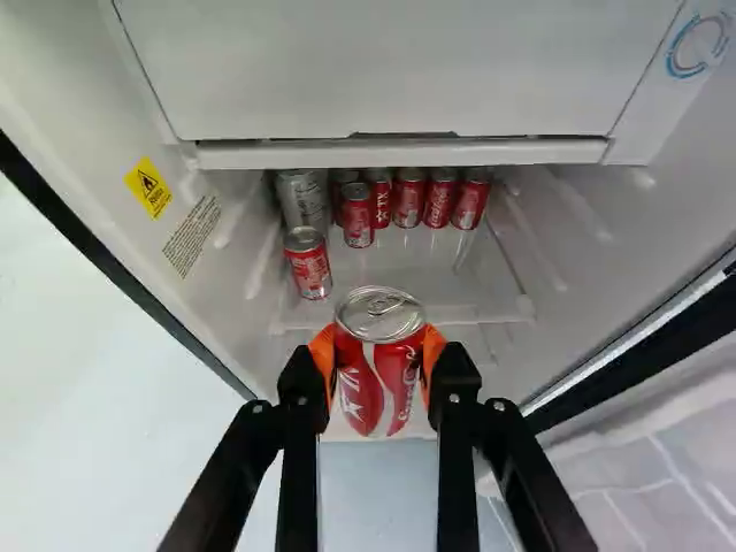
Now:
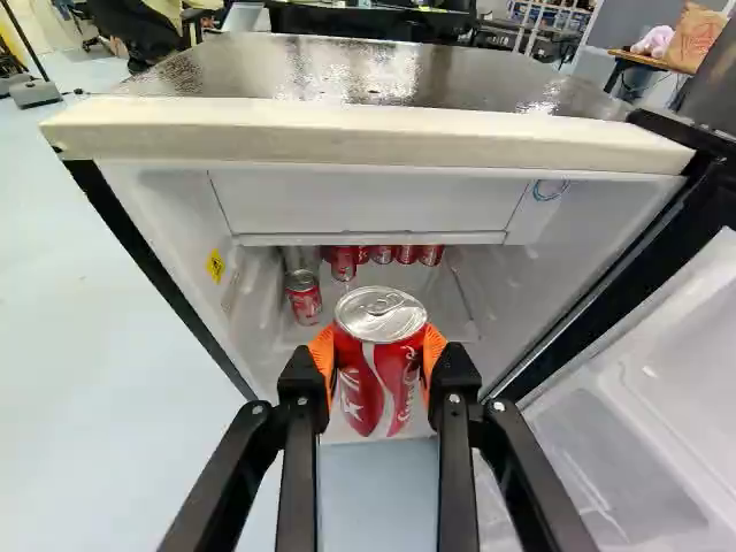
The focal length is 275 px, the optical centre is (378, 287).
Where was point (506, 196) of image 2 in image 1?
[626, 65]
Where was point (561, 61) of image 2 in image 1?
hidden
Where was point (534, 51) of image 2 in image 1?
hidden
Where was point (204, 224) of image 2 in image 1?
[117, 108]
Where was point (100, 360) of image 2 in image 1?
[103, 343]
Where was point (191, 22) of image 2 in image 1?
out of view
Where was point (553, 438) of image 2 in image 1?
[686, 465]
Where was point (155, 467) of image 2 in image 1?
[154, 460]
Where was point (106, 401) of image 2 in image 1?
[106, 387]
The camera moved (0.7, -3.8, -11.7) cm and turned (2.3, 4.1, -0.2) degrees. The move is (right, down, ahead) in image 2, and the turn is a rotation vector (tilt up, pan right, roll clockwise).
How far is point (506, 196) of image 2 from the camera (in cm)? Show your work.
Same point in image 1: (626, 65)
Lens distortion: too large to triangulate
Depth ≈ 30.9 cm
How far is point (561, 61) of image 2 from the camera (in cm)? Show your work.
Same point in image 1: hidden, so can't triangulate
Depth ≈ 435.4 cm
